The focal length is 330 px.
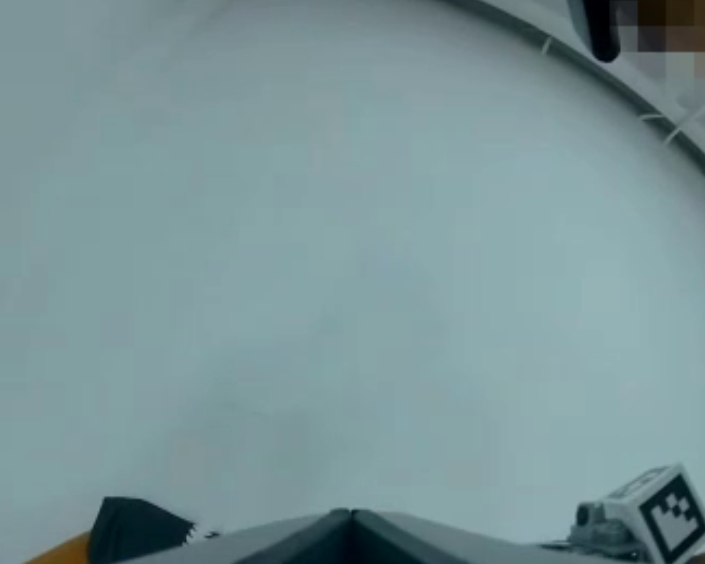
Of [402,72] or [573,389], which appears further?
[402,72]

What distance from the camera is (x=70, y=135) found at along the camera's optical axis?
78.5 cm

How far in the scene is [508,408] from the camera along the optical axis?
735 millimetres

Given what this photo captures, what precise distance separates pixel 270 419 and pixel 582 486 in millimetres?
866

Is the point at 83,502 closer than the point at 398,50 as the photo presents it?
Yes

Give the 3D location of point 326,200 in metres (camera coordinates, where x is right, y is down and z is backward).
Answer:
(-0.066, -0.212, -0.856)

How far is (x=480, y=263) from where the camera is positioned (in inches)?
33.61

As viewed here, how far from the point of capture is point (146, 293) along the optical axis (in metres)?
0.71

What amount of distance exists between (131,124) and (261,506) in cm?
110.3

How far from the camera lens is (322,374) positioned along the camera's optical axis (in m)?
0.71

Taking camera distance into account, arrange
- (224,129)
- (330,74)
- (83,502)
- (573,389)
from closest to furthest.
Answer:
(83,502), (573,389), (224,129), (330,74)

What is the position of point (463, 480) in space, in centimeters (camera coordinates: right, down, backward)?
(27.0, 46.2, -66.4)

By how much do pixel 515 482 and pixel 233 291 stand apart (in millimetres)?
843

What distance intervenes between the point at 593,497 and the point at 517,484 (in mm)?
282

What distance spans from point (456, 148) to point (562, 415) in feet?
2.70

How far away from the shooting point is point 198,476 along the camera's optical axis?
597 mm

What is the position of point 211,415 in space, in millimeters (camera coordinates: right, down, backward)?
(-315, 288, -647)

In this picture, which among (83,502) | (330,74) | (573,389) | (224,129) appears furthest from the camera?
(330,74)

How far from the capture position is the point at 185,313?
71.1 centimetres

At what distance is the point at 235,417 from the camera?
653 mm

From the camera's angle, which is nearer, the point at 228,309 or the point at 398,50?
the point at 228,309

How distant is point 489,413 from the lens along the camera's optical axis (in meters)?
0.73

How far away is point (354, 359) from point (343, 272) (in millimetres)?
212
